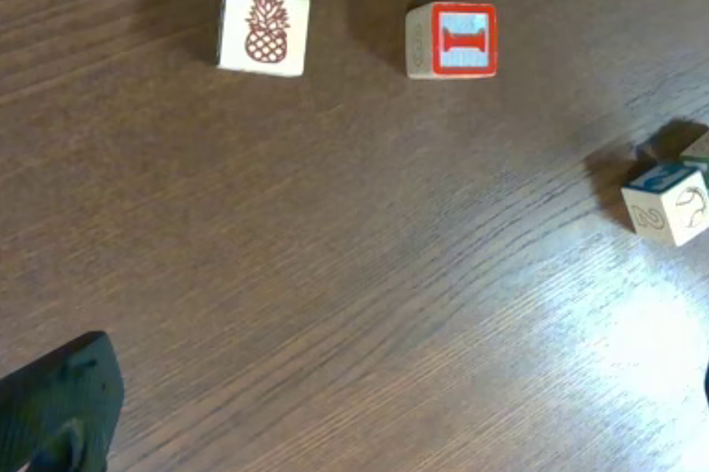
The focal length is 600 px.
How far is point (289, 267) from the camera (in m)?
0.261
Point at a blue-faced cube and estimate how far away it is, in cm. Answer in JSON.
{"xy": [669, 204], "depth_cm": 29.5}
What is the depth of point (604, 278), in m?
0.322
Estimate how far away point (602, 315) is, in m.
0.324
